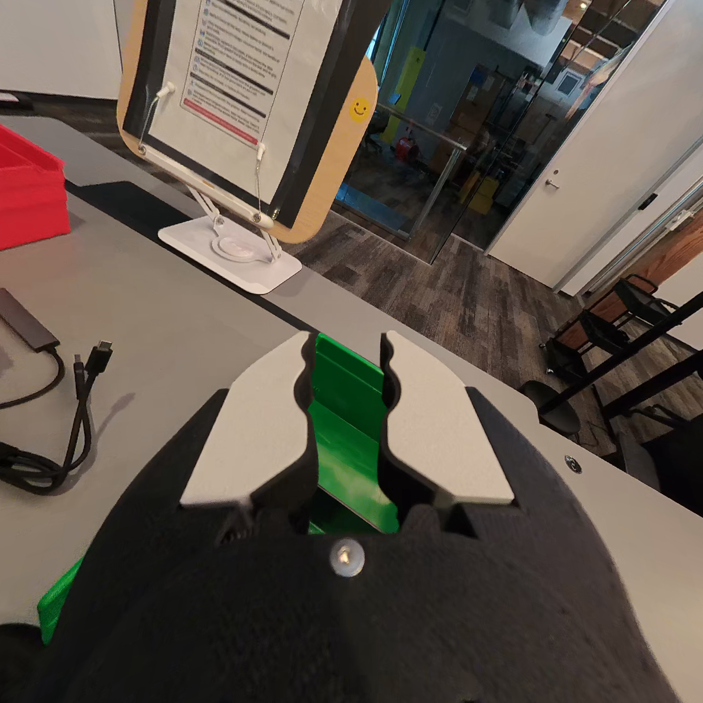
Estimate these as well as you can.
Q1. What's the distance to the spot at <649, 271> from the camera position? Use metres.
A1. 2.10 m

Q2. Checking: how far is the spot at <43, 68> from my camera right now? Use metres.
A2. 2.14 m

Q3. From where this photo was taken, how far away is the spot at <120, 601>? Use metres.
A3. 0.05 m

